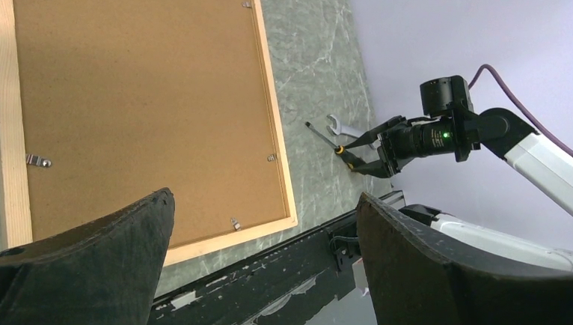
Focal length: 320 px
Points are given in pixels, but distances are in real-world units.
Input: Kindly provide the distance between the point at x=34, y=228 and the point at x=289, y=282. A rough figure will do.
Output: About 0.33m
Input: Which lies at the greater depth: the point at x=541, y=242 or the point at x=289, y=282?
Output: The point at x=541, y=242
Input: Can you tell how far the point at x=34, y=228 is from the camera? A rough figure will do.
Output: About 0.25m
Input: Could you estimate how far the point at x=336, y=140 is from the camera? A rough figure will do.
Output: About 0.66m
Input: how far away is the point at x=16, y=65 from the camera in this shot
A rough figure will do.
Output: About 0.26m
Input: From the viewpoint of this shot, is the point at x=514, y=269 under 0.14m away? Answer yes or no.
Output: Yes
